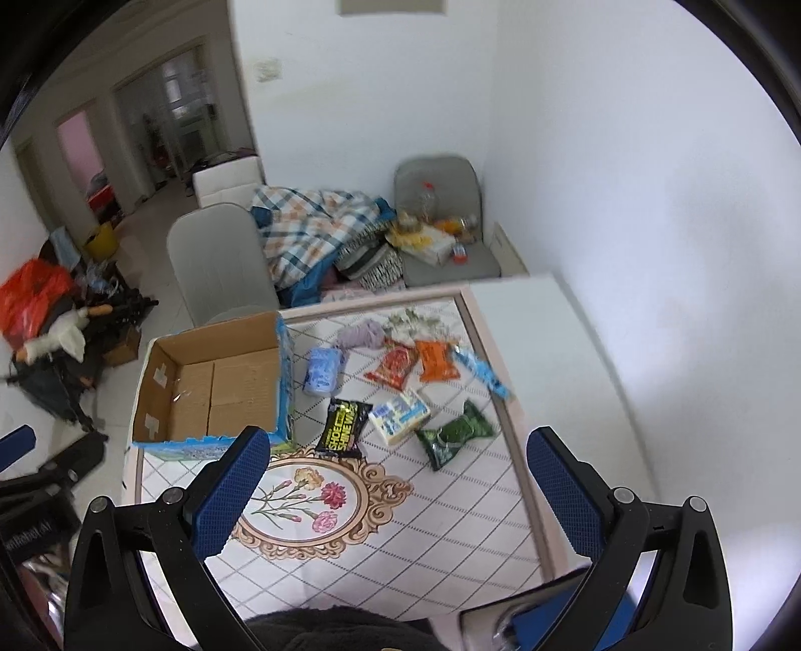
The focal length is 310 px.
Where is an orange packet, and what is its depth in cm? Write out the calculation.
Pixel: (438, 367)
Opposite edges: (435, 341), (441, 381)
Size in pixels = √((441 - 435)² + (381 - 341)²) = 40 px
Actual size ≈ 7.8 cm
Depth = focal length · actual size / size in pixels = 310 · 7.8 / 40 = 60.5 cm
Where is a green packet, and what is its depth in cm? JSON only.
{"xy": [443, 441], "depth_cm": 49.2}
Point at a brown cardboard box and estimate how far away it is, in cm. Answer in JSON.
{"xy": [215, 380], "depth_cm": 59.4}
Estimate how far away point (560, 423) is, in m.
0.531
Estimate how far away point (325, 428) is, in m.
0.523
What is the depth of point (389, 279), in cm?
123.8
